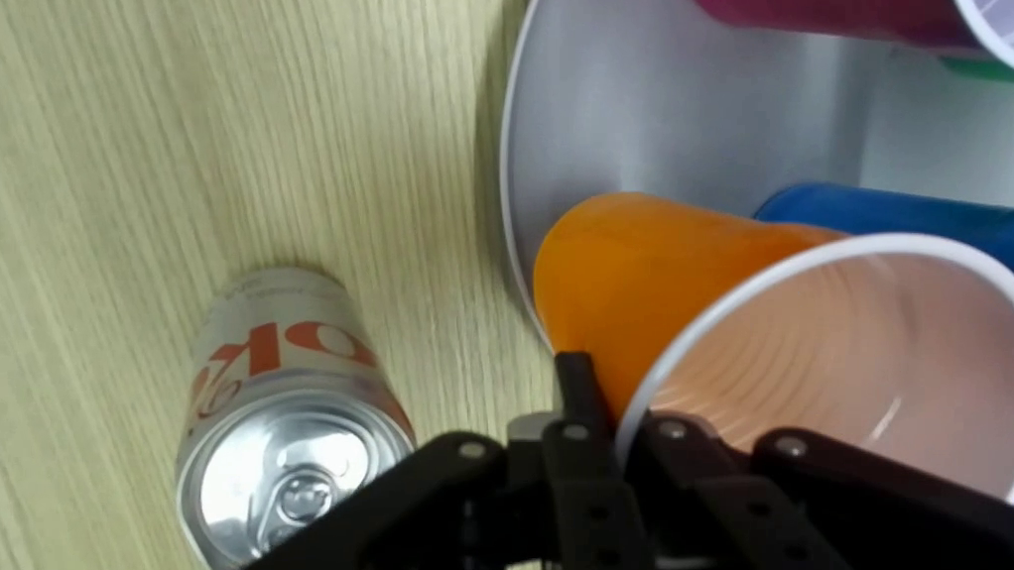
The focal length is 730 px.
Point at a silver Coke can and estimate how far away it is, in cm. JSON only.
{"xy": [280, 315], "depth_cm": 19.8}
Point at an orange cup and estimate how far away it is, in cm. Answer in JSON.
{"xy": [637, 273], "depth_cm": 16.1}
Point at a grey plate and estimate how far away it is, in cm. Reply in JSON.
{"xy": [617, 104], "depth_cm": 26.0}
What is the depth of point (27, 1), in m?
0.209
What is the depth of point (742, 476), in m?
0.107
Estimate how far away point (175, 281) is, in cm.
24.6
